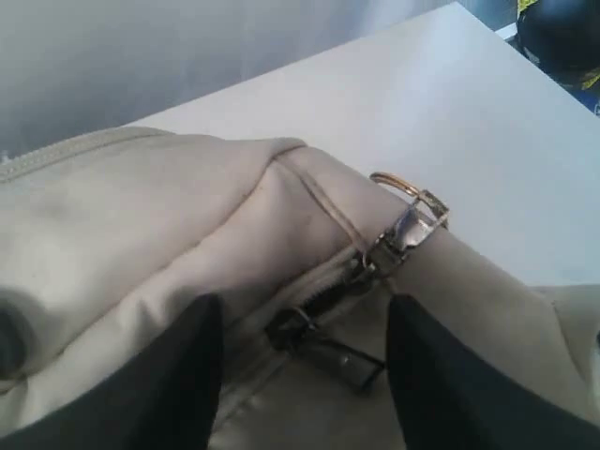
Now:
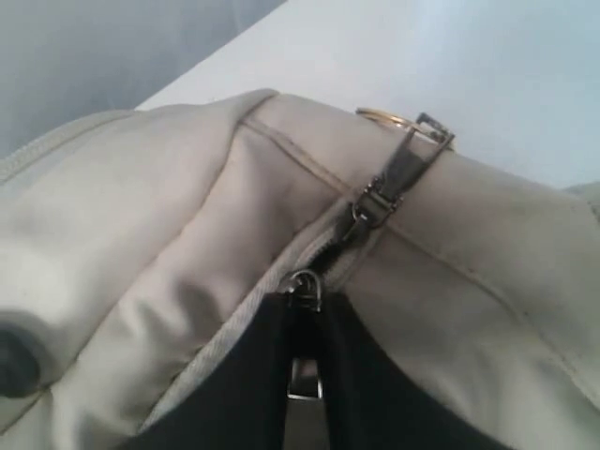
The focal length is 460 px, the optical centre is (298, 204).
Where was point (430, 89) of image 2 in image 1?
[410, 173]
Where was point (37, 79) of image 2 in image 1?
[41, 77]
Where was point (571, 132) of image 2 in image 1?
[528, 240]
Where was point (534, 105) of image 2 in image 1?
[499, 208]
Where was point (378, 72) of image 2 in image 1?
[366, 147]
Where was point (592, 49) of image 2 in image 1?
[555, 170]
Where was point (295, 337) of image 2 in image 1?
on the gripper
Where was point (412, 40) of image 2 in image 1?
[400, 126]
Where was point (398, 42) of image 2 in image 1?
[388, 125]
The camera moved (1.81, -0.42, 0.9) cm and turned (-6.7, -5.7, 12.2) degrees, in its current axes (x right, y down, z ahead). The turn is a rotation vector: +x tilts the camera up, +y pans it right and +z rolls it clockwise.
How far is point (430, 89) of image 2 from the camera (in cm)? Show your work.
In image 1: (410, 173)
Lens distortion: small
With the camera's turn undone = (410, 173) rotated by (6.7, 5.7, -12.2) degrees = (447, 88)
Shift in x = 447 - 430 = 17 px
Pixels from centre = 447 - 298 = 149 px
Depth = (focal length · move right - pixels from centre · move ahead) / shift = (460 · 1.81 - 149 · 0.9) / 17 = (832.6 - 134.1) / 17 = 698.5 / 17 = 41.1 cm
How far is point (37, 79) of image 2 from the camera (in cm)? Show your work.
In image 1: (41, 77)
Lens distortion: small
With the camera's turn undone = (41, 77) rotated by (6.7, 5.7, -12.2) degrees = (65, 78)
Shift in x = 65 - 37 = 28 px
Pixels from centre = 65 - 298 = -233 px
Depth = (focal length · move right - pixels from centre · move ahead) / shift = (460 · 1.81 - (-233) · 0.9) / 28 = (832.6 - (-209.7)) / 28 = 1042.3 / 28 = 37.2 cm
